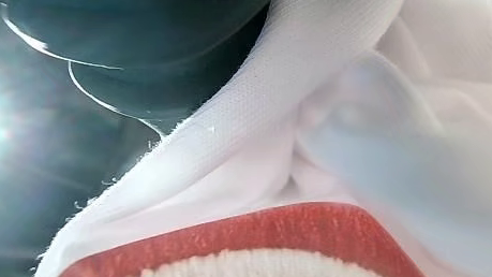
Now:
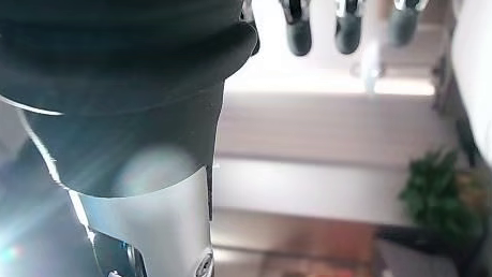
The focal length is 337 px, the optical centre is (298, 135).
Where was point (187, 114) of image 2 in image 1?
on the gripper
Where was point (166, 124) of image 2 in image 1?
on the gripper
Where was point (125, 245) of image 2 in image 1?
moved
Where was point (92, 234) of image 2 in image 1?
moved
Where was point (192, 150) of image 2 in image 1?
on the gripper
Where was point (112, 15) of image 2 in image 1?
on the gripper
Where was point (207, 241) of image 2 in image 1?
moved
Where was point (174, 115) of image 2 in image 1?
on the gripper
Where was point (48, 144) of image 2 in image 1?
on the gripper
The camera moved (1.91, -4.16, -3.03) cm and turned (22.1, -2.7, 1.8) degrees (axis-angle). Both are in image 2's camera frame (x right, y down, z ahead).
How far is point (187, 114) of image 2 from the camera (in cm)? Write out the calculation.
In image 1: it moves with the camera, so can't triangulate
Estimated depth ≈ 6.6 cm
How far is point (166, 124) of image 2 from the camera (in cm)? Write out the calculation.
In image 1: it moves with the camera, so can't triangulate
Estimated depth ≈ 6.5 cm
